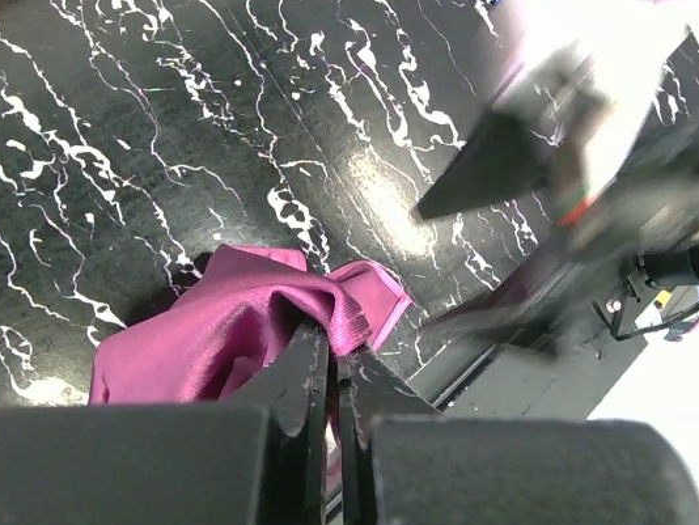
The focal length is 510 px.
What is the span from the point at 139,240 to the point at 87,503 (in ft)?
1.218

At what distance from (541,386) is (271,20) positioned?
0.419 meters

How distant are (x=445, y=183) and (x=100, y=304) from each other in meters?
0.253

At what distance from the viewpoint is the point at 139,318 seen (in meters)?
0.370

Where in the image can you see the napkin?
(204,342)

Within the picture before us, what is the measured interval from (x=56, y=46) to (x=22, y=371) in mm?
230

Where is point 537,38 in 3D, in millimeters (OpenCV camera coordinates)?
(62, -73, 166)

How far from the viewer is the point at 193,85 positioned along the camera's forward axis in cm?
39.3

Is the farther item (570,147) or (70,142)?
(70,142)

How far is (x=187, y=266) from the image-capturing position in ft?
1.263

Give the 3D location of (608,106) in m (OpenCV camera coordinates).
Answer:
(0.088, -0.053, 0.173)

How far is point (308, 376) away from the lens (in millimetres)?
97

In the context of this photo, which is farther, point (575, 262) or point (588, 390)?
point (588, 390)

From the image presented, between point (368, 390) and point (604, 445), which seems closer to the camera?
point (604, 445)

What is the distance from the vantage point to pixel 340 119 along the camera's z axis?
1.443ft

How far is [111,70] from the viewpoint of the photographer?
0.371 metres

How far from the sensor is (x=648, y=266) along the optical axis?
0.547 metres

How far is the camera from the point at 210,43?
15.76 inches
